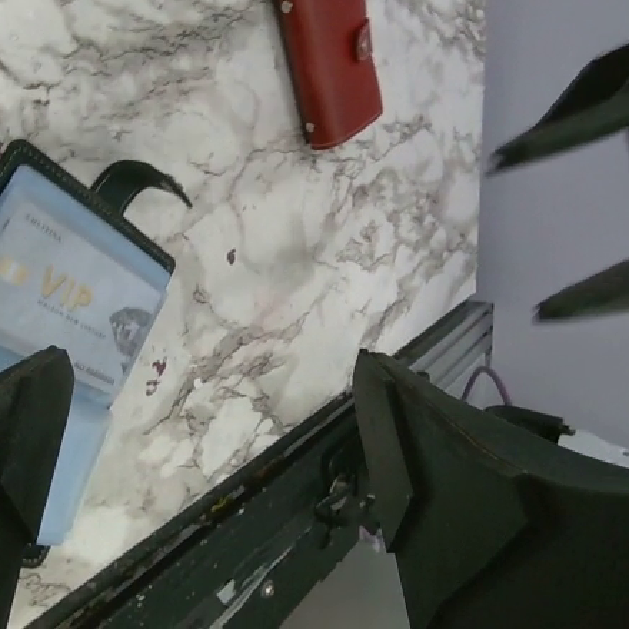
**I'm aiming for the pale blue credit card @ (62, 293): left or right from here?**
Left.

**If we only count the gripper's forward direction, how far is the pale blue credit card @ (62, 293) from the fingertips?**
69mm.

